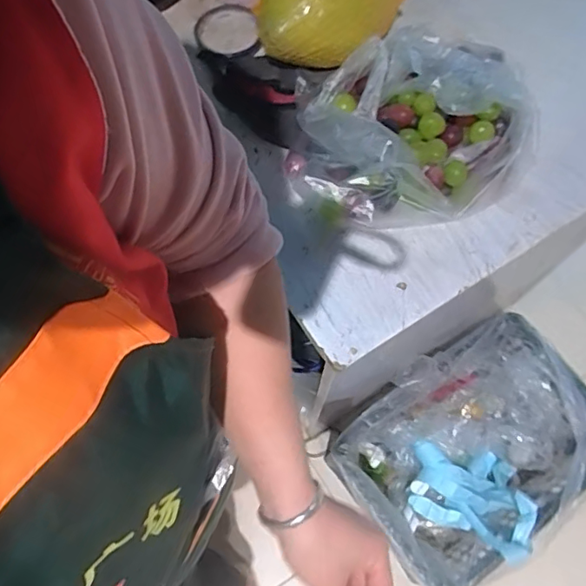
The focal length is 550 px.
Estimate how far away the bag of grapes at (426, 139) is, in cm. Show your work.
Endpoints: (296, 126), (534, 126)
Actual size ≈ 26.3 cm
Apparent size = 534 − 296 = 238 px
Depth = focal length × actual size / apparent size = 550 × 26.3 / 238 = 60.8 cm
